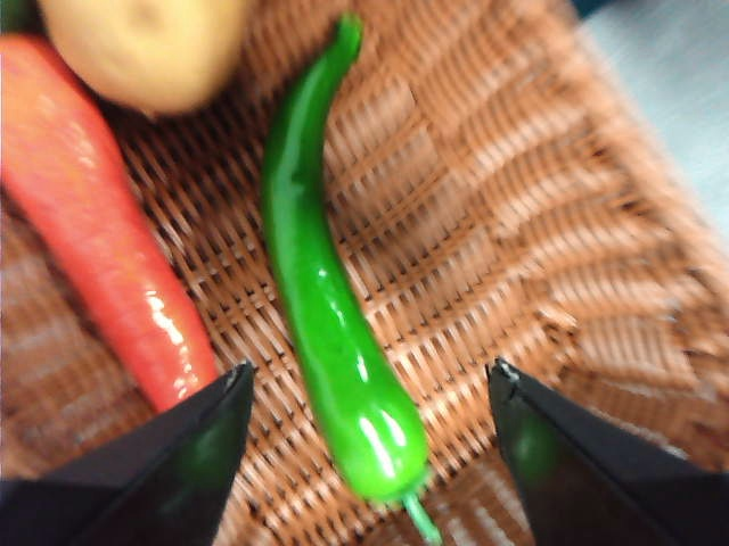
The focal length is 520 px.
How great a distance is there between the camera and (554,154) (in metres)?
0.17

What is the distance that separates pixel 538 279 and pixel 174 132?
14.1 centimetres

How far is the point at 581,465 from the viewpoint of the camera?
8.7cm

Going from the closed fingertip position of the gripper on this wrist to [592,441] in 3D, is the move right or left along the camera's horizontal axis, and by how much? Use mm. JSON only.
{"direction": "right", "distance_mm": 36}

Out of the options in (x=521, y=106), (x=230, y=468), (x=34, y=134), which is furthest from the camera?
(x=521, y=106)

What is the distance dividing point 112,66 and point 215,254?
66 mm

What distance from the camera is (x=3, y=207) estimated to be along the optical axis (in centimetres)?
15.2

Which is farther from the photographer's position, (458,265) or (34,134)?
(458,265)

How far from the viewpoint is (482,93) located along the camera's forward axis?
0.18 meters

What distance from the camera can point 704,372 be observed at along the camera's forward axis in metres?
0.16

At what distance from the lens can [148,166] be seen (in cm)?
18.0

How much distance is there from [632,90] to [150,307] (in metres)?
0.20

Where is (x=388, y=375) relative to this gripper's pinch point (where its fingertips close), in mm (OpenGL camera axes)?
(4, -1, -32)

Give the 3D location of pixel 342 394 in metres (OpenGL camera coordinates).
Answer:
(-0.009, -0.035, -0.152)

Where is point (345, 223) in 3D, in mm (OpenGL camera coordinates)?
(-10, 18, -186)

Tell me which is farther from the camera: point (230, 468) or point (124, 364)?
point (124, 364)

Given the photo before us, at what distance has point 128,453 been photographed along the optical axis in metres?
0.09

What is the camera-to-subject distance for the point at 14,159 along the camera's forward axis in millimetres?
144

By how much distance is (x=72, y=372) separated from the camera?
148 millimetres

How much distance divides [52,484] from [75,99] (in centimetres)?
12.1

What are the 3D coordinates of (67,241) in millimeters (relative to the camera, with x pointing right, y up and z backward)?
(-87, 9, -149)

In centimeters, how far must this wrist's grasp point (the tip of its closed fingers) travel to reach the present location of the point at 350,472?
4.2

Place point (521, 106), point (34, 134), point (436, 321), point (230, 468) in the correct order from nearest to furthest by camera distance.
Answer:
point (230, 468)
point (34, 134)
point (521, 106)
point (436, 321)

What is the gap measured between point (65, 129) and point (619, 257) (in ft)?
0.56

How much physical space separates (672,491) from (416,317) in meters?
0.12

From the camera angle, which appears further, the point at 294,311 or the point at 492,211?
the point at 492,211

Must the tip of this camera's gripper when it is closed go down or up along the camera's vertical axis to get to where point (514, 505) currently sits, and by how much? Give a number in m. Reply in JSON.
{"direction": "down", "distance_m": 0.043}
